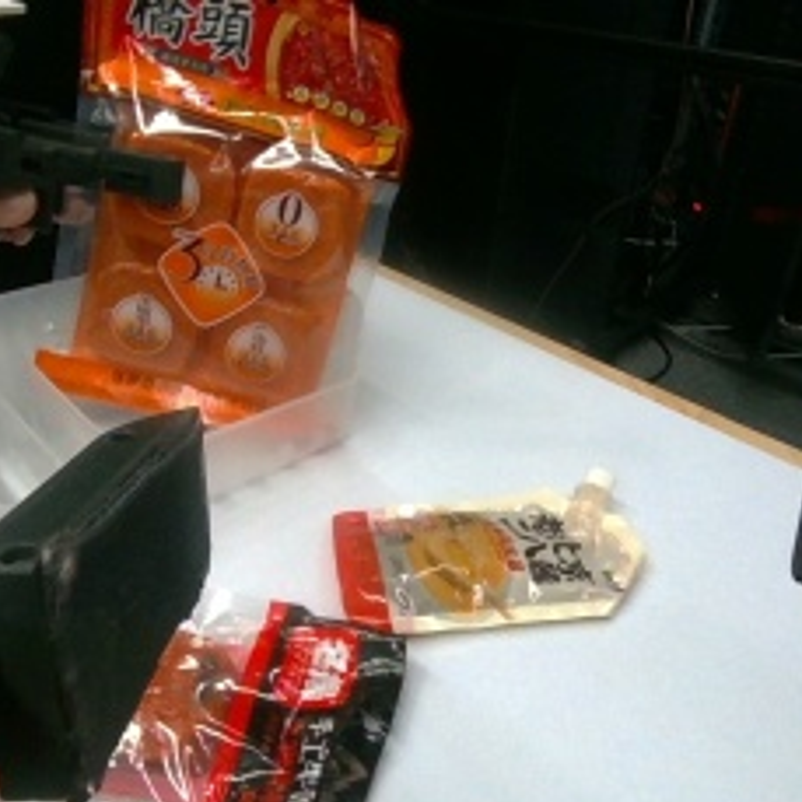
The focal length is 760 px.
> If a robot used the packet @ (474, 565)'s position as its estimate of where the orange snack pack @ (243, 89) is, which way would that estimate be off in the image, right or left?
right
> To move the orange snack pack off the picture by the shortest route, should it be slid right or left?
left
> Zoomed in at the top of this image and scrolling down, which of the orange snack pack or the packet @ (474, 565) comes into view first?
the orange snack pack
